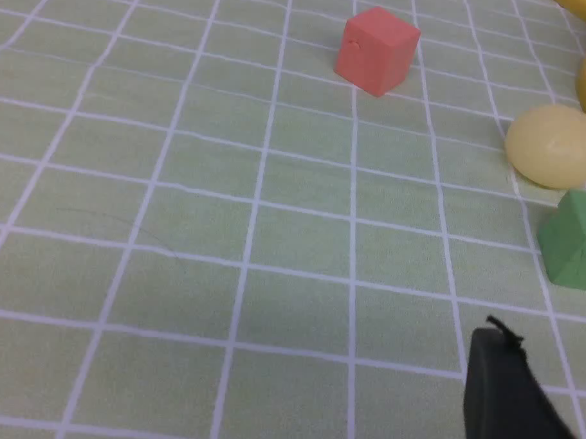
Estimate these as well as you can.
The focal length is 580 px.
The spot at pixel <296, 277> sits 0.255 m from the camera.
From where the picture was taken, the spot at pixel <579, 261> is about 0.268 m away.
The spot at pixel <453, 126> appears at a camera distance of 0.359 m.
